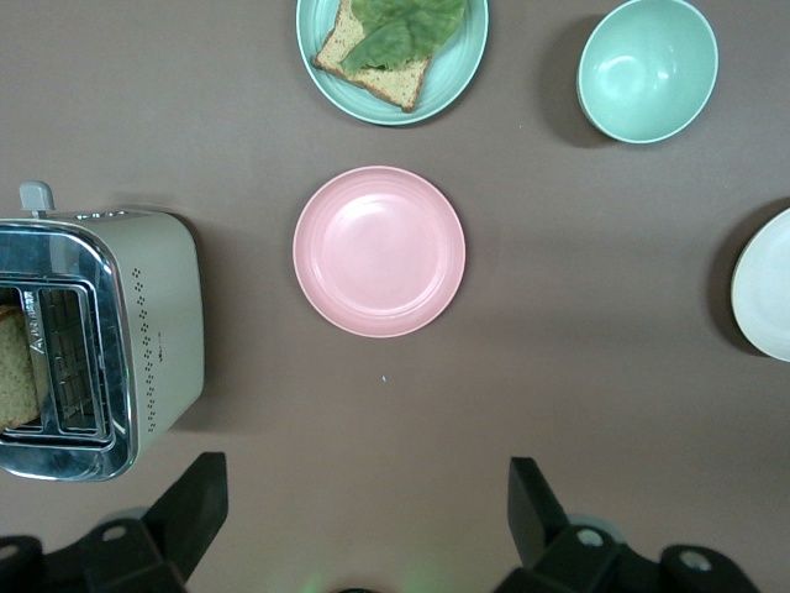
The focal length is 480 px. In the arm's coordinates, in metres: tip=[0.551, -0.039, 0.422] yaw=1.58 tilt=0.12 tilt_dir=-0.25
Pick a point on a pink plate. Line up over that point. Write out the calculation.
Pink plate: at (379, 250)
Spot straight below the gripper: (401, 281)
Gap right in the image ≈ -0.025 m
Gap up in the image ≈ 0.037 m
Image right, in the arm's axes = (cos(yaw), sin(yaw)) = (cos(1.58), sin(1.58)) = (-0.009, 1.000)
Image up, in the arm's axes = (-sin(yaw), cos(yaw)) = (-1.000, -0.009)
Move = gap right × image right + gap up × image up = -0.025 × (-0.009, 1.000) + 0.037 × (-1.000, -0.009) = (-0.037, -0.025) m
Goal = tip + move = (0.551, -0.039) + (-0.037, -0.025) = (0.514, -0.064) m
Length of the move = √((-0.037)² + (-0.025)²) = 0.045 m
Lined up before the move (within 0.02 m)? 0.045 ≥ 0.02, so no
